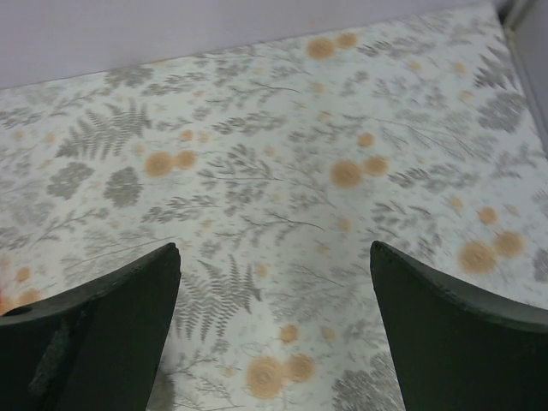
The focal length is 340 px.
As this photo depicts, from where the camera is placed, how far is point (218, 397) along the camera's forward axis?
38.3 cm

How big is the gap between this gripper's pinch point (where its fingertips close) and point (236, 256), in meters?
0.285

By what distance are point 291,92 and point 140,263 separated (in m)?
0.417

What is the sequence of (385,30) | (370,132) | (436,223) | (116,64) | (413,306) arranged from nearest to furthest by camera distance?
(413,306) → (436,223) → (370,132) → (385,30) → (116,64)

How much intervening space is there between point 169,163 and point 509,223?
444 millimetres

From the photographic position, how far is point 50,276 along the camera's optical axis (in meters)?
0.454

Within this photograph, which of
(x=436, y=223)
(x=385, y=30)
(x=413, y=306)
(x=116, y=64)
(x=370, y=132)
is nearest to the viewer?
(x=413, y=306)

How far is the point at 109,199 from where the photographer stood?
0.474 metres

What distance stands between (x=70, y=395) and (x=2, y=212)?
557 millimetres

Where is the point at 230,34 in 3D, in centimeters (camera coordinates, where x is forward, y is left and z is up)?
(49.6, 6.9, 26.0)

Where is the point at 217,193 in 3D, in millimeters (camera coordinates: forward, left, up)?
(454, 82, 22)

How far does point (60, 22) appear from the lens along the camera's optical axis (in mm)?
450

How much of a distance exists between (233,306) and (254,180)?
165 mm

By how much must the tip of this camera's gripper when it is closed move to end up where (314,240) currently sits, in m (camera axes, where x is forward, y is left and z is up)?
(0.270, -0.048, -0.019)

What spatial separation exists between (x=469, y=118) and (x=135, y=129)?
0.469 m

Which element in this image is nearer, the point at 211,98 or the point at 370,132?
the point at 370,132

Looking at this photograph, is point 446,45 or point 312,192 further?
point 446,45

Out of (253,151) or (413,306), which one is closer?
(413,306)

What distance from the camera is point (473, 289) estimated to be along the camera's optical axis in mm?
91

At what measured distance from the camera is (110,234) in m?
0.459

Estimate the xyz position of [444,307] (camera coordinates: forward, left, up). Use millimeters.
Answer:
(84, -42, -25)

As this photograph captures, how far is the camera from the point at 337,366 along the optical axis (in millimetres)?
376

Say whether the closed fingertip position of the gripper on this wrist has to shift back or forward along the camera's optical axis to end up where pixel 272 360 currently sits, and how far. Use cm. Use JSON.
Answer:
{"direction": "forward", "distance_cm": 23.7}

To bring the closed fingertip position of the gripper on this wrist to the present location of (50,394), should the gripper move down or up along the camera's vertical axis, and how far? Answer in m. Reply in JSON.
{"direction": "down", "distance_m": 0.018}

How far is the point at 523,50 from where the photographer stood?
46.0 cm

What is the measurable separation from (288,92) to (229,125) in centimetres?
9.7

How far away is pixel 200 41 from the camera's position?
50.4 centimetres
